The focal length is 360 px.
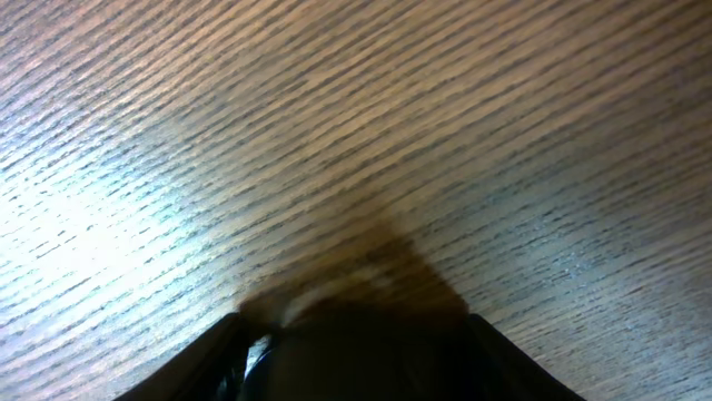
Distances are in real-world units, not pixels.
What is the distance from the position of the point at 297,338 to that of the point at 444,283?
0.133 ft

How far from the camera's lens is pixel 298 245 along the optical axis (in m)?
0.093

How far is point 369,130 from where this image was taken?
8.6 cm

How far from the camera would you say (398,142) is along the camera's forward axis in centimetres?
8.6

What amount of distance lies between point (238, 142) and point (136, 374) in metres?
0.075

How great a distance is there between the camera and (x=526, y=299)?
0.096m

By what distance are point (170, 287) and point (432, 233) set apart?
7.0 cm

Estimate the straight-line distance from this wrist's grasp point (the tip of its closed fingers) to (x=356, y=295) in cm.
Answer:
0.9

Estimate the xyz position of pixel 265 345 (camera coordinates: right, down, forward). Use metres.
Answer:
(-0.024, 0.040, 0.099)

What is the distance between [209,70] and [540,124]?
7.8 centimetres

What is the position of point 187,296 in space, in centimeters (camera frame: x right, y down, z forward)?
(-4.4, 2.6, 9.6)

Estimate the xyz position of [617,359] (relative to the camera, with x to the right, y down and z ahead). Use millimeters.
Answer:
(75, 45, 100)

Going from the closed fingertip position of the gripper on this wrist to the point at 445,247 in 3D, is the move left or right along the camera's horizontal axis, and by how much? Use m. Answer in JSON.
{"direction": "right", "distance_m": 0.024}

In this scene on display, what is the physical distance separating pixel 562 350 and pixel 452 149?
0.065 metres

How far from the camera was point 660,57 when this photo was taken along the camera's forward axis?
0.082 m

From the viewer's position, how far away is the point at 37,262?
94 mm

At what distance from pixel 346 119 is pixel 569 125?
53 millimetres

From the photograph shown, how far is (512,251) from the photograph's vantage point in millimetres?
93

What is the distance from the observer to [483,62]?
82 millimetres

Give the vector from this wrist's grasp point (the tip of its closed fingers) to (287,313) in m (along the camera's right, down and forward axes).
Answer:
(-0.017, -0.004, 0.002)

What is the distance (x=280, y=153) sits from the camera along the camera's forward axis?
0.087 m
